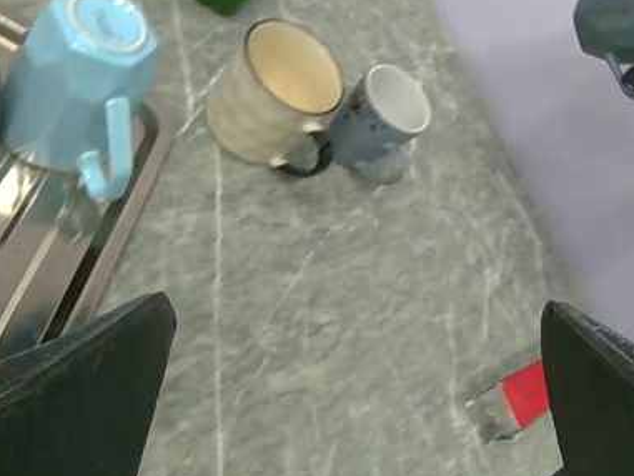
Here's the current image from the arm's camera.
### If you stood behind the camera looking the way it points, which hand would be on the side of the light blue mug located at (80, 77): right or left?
Left.

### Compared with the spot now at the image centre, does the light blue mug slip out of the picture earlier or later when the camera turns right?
Earlier.

